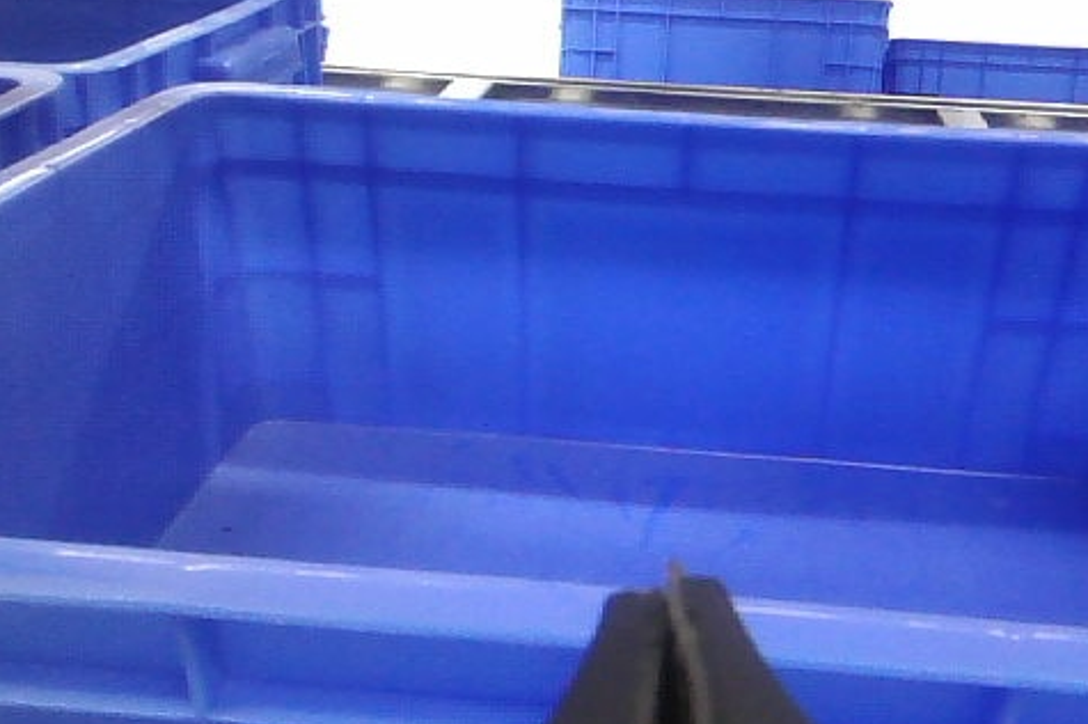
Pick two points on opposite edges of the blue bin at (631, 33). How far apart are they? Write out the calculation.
True size ≈ 41.8 cm
Edges: (562, 30), (884, 47)
Size in the image = √((884 − 562)² + (47 − 30)²) = 322 px
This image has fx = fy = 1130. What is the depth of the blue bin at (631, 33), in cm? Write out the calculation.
Depth = focal length × true size ÷ size in the image = 1130 × 41.8 ÷ 322 = 146.7 cm
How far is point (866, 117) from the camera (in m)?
1.10
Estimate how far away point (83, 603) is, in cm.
18.7
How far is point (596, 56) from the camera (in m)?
1.49
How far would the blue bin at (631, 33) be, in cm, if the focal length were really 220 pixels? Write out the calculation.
Depth = focal length × true size ÷ size in the image = 220 × 41.8 ÷ 322 = 28.6 cm
